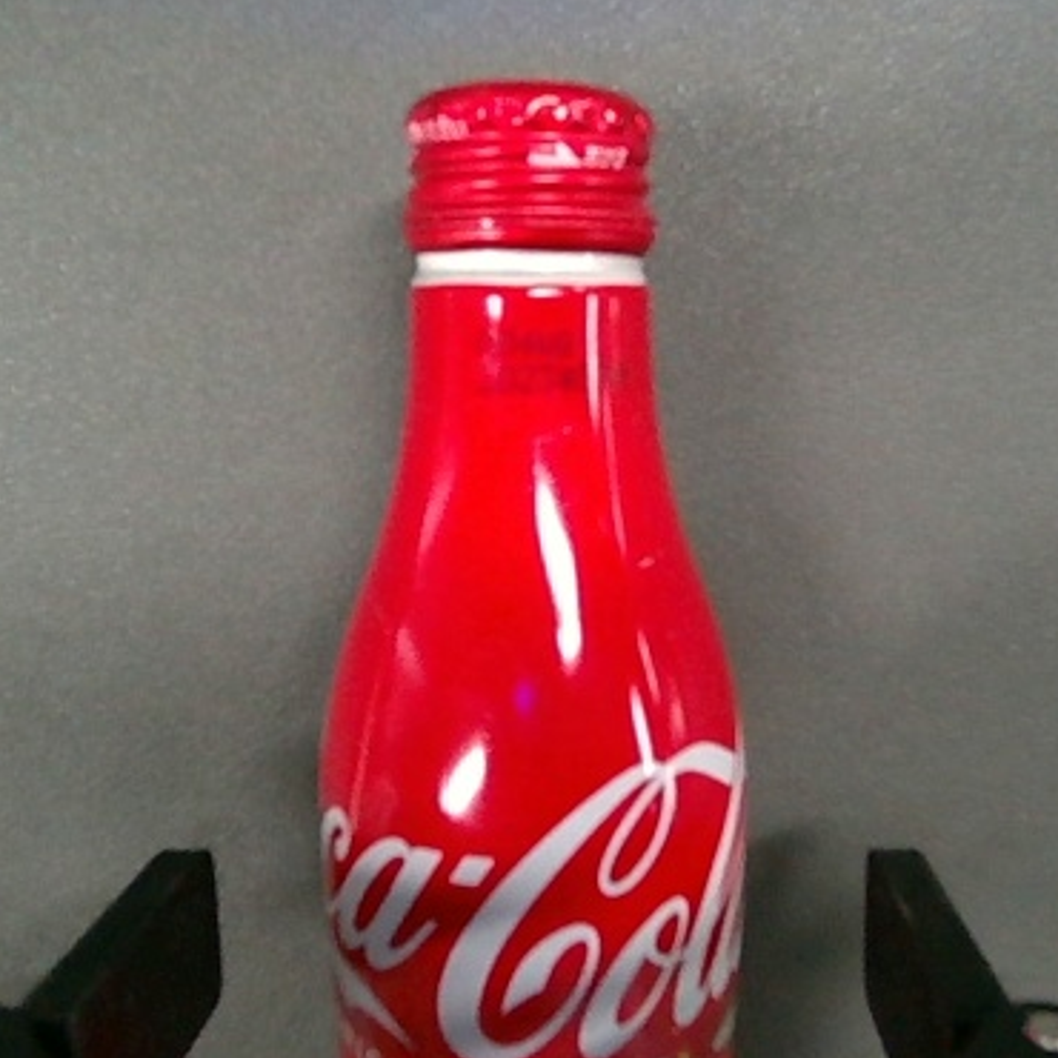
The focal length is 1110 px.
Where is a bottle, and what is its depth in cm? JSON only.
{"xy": [533, 667], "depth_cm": 11.1}
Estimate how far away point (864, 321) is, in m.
0.154
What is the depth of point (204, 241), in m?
0.147
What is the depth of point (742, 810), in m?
0.128
